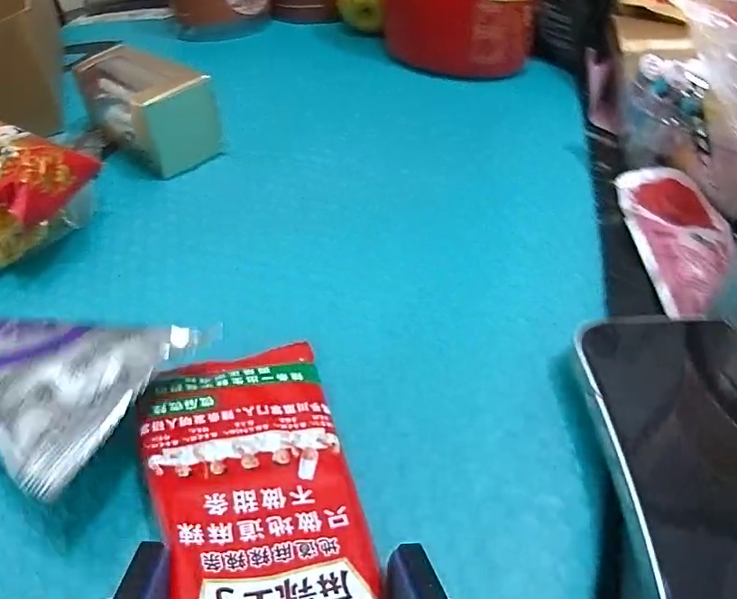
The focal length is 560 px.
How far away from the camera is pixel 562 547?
0.429 feet

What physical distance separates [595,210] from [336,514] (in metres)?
0.187

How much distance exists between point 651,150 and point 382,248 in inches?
6.55

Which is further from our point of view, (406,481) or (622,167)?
(622,167)

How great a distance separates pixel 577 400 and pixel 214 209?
16.6cm

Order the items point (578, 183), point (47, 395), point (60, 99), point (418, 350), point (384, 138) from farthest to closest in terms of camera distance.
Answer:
point (60, 99), point (384, 138), point (578, 183), point (418, 350), point (47, 395)

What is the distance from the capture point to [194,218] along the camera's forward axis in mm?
232

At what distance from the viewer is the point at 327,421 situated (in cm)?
14.2

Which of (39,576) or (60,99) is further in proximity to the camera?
(60,99)

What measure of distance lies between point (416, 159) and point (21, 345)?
197mm

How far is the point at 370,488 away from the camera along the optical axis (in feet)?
0.473

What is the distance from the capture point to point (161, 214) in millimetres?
235

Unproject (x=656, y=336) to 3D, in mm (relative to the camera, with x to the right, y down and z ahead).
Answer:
(89, 7, 155)

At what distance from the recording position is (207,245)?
219mm

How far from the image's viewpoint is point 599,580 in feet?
0.408

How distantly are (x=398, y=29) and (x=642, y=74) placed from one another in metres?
0.171

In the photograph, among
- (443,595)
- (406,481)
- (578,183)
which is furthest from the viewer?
(578,183)

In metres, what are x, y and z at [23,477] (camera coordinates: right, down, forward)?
(-0.079, 0.039, 0.105)

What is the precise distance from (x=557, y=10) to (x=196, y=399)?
1.161 ft

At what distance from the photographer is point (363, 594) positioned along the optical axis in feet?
0.343

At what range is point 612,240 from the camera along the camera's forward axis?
0.244 m

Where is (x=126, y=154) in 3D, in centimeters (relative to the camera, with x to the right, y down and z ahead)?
(-12.5, -8.3, 27.2)

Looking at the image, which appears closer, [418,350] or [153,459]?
[153,459]
